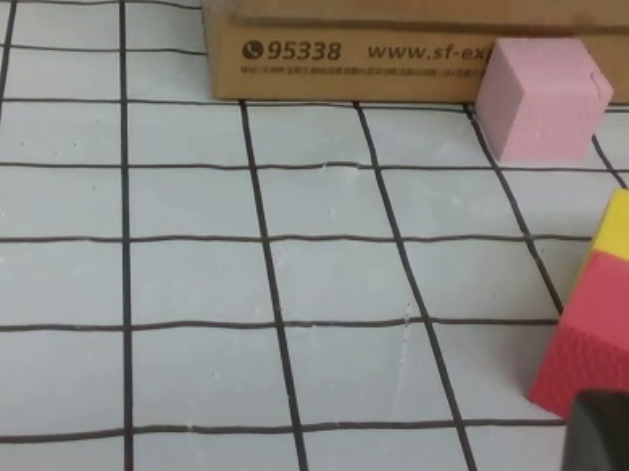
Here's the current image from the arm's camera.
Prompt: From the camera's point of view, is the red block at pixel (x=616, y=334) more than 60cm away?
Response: No.

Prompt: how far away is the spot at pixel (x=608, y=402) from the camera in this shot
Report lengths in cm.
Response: 10.7cm or so.

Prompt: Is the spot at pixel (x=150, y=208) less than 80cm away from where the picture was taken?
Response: Yes.

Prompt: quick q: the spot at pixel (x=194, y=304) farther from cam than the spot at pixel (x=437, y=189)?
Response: No.

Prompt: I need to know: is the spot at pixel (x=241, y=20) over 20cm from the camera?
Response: Yes.

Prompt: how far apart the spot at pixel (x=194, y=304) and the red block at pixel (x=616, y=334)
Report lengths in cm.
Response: They're about 13.0cm apart.

